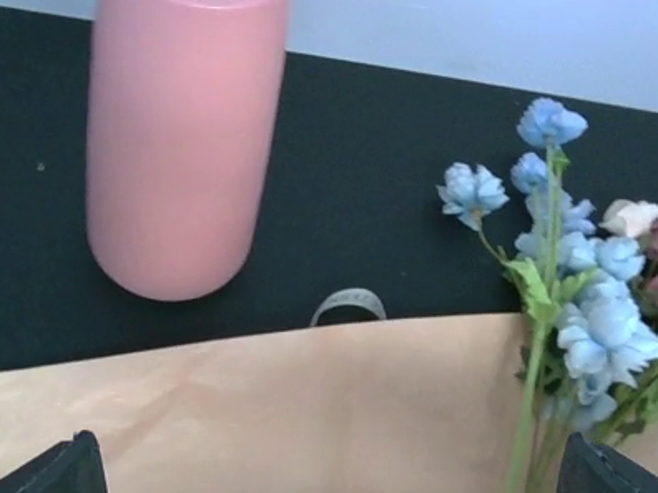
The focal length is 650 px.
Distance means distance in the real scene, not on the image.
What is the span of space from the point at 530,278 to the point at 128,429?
0.32 meters

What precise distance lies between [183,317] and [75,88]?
0.24m

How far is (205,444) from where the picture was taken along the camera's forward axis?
0.45 meters

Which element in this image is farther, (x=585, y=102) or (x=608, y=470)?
(x=585, y=102)

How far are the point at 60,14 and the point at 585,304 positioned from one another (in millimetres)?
546

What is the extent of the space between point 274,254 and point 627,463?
470 millimetres

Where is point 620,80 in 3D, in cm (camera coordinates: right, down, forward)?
(32.9, -18.7, 73.2)

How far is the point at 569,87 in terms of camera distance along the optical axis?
73.7cm

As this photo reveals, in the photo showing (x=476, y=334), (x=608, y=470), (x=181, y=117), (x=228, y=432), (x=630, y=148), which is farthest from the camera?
(x=630, y=148)

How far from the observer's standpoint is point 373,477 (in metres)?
0.47

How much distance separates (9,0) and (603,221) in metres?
0.61

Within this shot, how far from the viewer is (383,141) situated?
64.0 cm

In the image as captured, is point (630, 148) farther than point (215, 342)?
Yes

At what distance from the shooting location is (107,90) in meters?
0.34

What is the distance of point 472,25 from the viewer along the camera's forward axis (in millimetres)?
656

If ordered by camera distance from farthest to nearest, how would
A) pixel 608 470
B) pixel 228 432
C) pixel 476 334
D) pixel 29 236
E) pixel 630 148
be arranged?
pixel 630 148 > pixel 476 334 > pixel 29 236 > pixel 228 432 > pixel 608 470

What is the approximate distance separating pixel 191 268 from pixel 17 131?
0.22 metres

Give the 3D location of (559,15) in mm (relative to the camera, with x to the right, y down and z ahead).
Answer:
(231, -232, 652)

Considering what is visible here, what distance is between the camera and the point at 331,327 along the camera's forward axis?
1.670ft

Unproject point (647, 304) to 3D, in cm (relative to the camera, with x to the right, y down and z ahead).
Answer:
(28.9, 5.3, 59.0)

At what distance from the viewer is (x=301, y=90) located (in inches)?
25.52

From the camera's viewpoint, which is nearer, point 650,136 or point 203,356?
point 203,356

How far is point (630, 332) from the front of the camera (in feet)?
1.59
